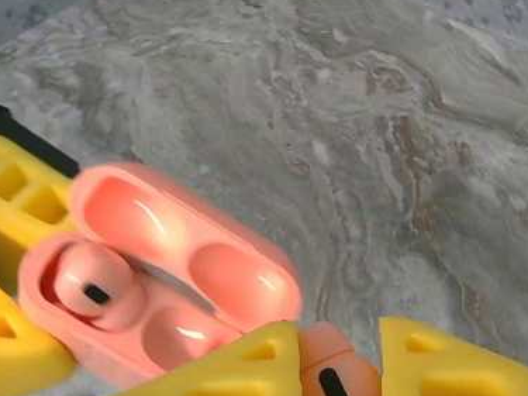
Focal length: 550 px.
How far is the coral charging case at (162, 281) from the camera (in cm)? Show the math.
True size: about 4.2 cm
Edge pixels: (100, 376), (213, 206)
Size in pixels = sqrt((213 - 100)^2 + (376 - 206)^2) = 204 px
Distance = focal length * true size / size in pixels = 550 * 4.2 / 204 = 11.3 cm
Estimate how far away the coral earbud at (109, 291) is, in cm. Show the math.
True size: about 2.0 cm
Edge pixels: (58, 261), (142, 311)
Size in pixels = sqrt((142 - 58)^2 + (311 - 261)^2) = 98 px
Distance = focal length * true size / size in pixels = 550 * 2.0 / 98 = 11.2 cm
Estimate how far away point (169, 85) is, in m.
0.613
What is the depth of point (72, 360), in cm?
11.8
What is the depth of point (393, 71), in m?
0.608
